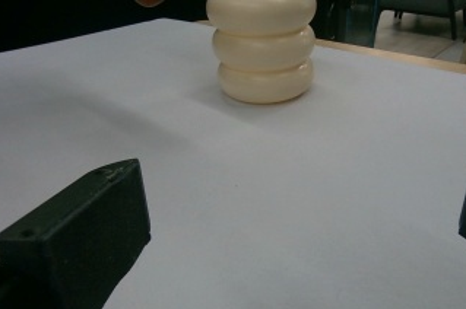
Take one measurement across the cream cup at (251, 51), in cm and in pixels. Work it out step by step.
True size ≈ 9.5 cm
Edges: (214, 51), (311, 51)
Size in the image = 311 - 214 = 97 px
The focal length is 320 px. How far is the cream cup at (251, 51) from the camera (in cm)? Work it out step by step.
Depth = focal length · true size / size in the image = 320 · 9.5 / 97 = 31.3 cm
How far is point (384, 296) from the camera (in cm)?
15.0
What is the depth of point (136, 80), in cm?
39.0
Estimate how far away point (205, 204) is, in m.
0.206
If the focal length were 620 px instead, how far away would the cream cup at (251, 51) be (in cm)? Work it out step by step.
Depth = focal length · true size / size in the image = 620 · 9.5 / 97 = 60.7 cm
